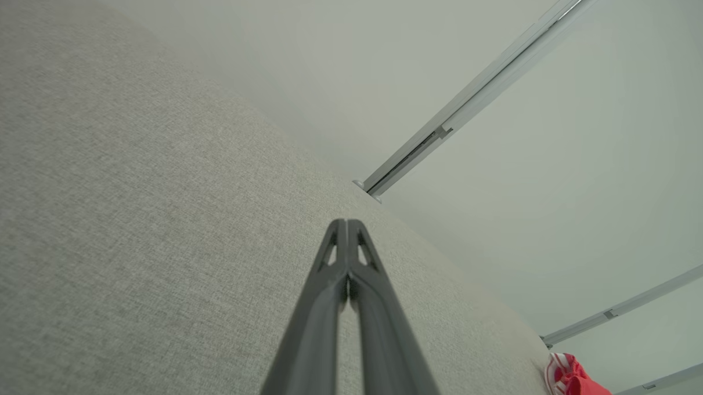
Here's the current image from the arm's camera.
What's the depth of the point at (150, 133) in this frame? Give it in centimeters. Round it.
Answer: 21 cm.
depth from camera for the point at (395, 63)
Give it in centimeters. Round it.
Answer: 63 cm.
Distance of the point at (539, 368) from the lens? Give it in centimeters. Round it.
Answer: 46 cm.
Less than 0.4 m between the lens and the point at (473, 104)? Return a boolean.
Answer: False
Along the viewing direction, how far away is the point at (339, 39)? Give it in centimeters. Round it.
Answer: 61 cm.
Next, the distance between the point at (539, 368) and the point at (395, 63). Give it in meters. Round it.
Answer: 0.65 m.
